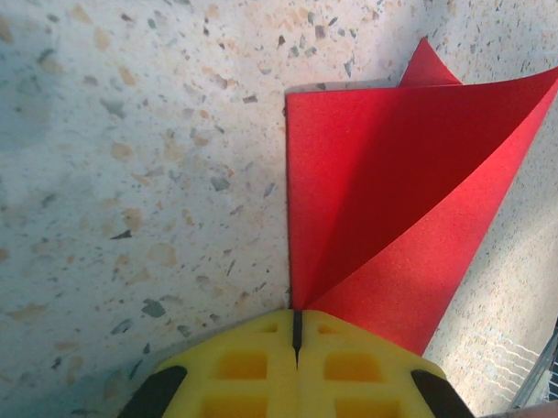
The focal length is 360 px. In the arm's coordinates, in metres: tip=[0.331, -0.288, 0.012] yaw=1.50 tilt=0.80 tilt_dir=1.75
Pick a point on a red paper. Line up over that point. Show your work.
Red paper: pixel (401, 172)
Where the gripper would land: (290, 323)
Offset right in the image ≈ 0.030 m
Offset up in the image ≈ 0.038 m
Image right, in the arm's axes = (cos(yaw), sin(yaw)) = (cos(1.50), sin(1.50)) = (0.071, 0.997)
Image up, in the arm's axes = (-sin(yaw), cos(yaw)) = (-0.997, 0.071)
Move = offset right * image right + offset up * image up = 0.030 * (0.071, 0.997) + 0.038 * (-0.997, 0.071) = (-0.036, 0.033) m
Goal = tip + move = (0.331, -0.288) + (-0.036, 0.033) = (0.295, -0.255) m
Length of the move = sqrt((-0.036)^2 + 0.033^2) = 0.049 m
Lined up to begin with (within 0.02 m)? 0.049 >= 0.02, so no
